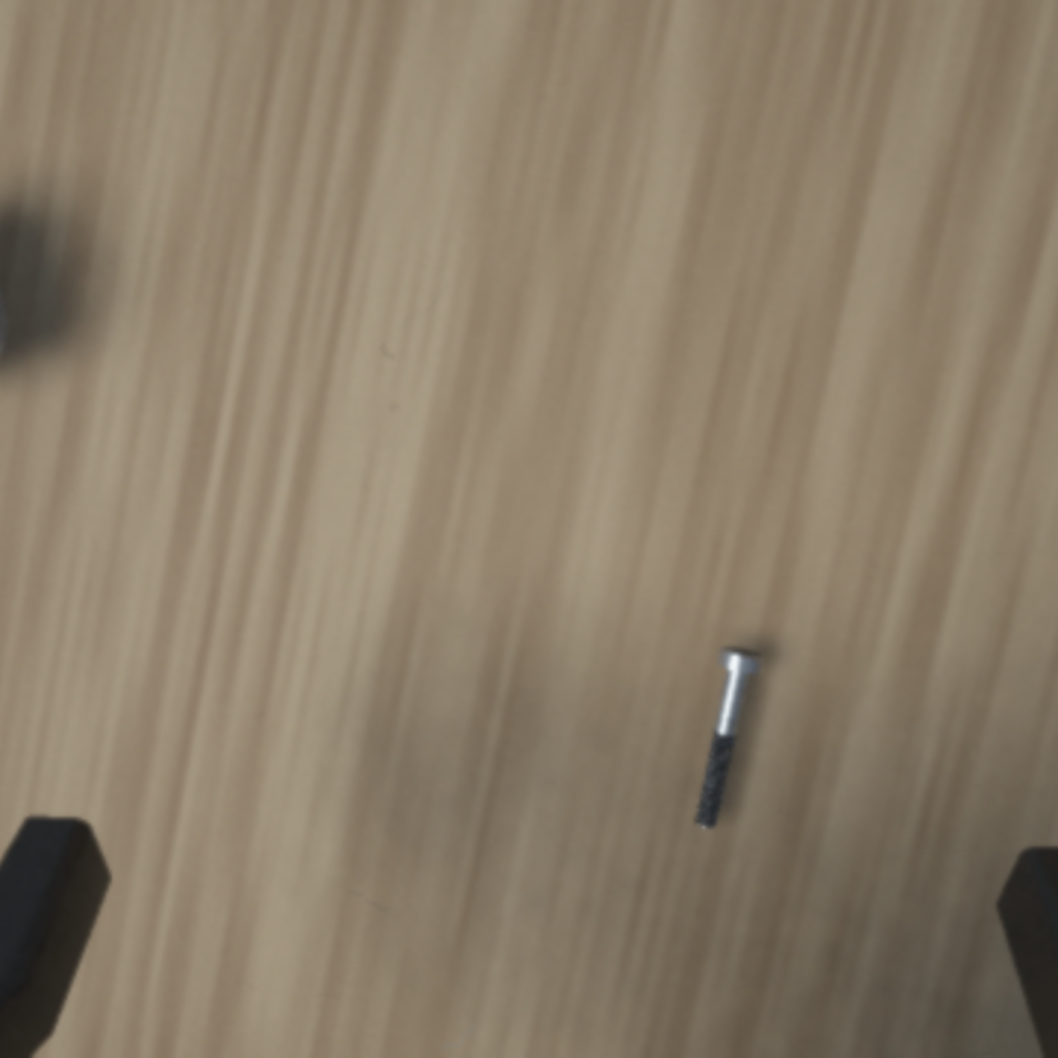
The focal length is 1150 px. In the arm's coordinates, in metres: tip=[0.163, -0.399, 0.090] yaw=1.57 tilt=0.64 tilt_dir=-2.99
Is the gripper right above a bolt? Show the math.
Bolt: at (724, 730)
Going straight down, the gripper lands at: (587, 774)
Gap right in the image ~ 0.017 m
Gap up in the image ~ 0.008 m
Image right, in the arm's axes = (cos(yaw), sin(yaw)) = (cos(1.57), sin(1.57)) = (0.001, 1.000)
Image up, in the arm's axes = (-sin(yaw), cos(yaw)) = (-1.000, 0.001)
Move = gap right * image right + gap up * image up = 0.017 * (0.001, 1.000) + 0.008 * (-1.000, 0.001) = (-0.008, 0.017) m
Goal = tip + move = (0.163, -0.399) + (-0.008, 0.017) = (0.155, -0.382) m
Distance to move = sqrt((-0.008)**2 + 0.017**2) = 0.019 m
Lined up (within 0.02 m)? 0.019 < 0.02, so yes
